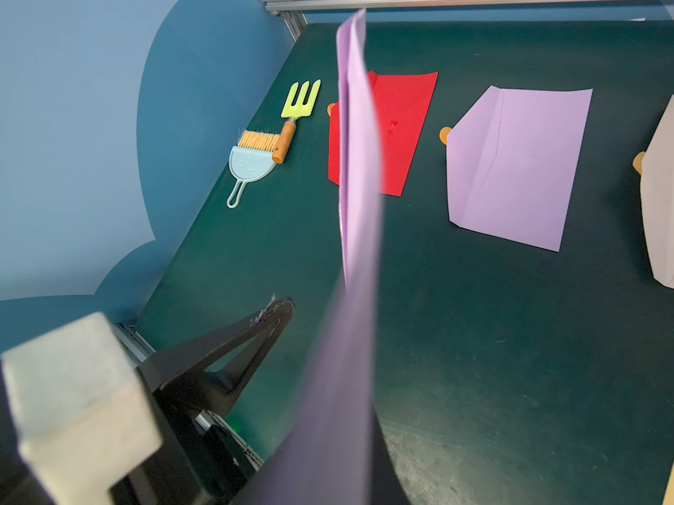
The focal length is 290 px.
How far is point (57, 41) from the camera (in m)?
0.38
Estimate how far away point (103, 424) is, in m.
0.07
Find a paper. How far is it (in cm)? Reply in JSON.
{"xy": [515, 142], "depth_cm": 40.2}
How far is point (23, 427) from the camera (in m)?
0.06
